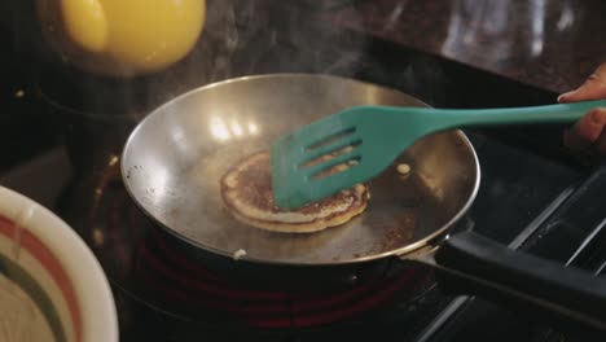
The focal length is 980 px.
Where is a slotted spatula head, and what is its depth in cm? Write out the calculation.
Position in the image: (338, 153)
Endpoints: (272, 182), (417, 119)
Size in the image = √((417 − 272)² + (182 − 119)²) = 158 px
True size ≈ 11.1 cm
Distance from the camera = focal length × true size / size in the image = 980 × 11.1 / 158 = 68.8 cm
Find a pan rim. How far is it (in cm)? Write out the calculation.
Position in the image: (302, 262)
Endpoints: (121, 158), (470, 205)
Size in the image = √((470 − 121)² + (205 − 158)²) = 352 px
True size ≈ 21.0 cm
Distance from the camera = focal length × true size / size in the image = 980 × 21.0 / 352 = 58.5 cm
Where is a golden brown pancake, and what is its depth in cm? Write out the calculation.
Position in the image: (275, 219)
Endpoints: (222, 188), (360, 213)
Size in the image = √((360 − 222)² + (213 − 188)²) = 140 px
True size ≈ 10.0 cm
Distance from the camera = focal length × true size / size in the image = 980 × 10.0 / 140 = 70.0 cm
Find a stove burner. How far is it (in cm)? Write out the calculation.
Position in the image: (211, 290)
Endpoints: (71, 223), (411, 301)
Size in the image = √((411 − 71)² + (301 − 223)²) = 349 px
True size ≈ 22.6 cm
Distance from the camera = focal length × true size / size in the image = 980 × 22.6 / 349 = 63.5 cm
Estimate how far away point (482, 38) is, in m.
0.889
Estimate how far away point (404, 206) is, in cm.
71.4
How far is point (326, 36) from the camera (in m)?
0.897
